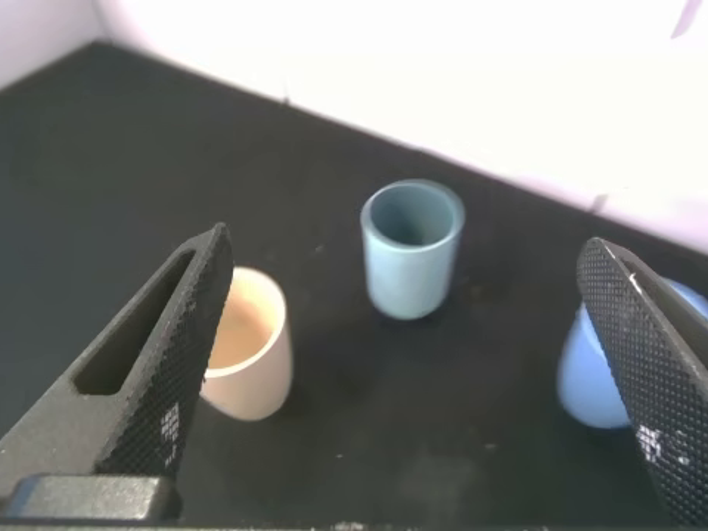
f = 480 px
Can you estimate how far pixel (126, 393) is from pixel (64, 157)? I need it in millimeters. No need to be exact.
=> 593 mm
Range to pixel (126, 393)? I need it in millimeters. No need to be exact.
=> 78 mm
Please determine whether pixel (468, 250) is closer to the camera than pixel (542, 497). (yes/no)
=> no
Range to pixel (490, 295)? I need it in millimeters. No need to be exact.
=> 420 mm
Report the depth value at pixel (351, 280). I need it in millimeters. No need to be exact.
=> 426 mm
Estimate the camera's range to pixel (183, 472). I need it in millimeters. No need to be exact.
=> 336 mm
Depth estimate for pixel (64, 157), please. I need it in millimeters. No need to be exact.
=> 568 mm
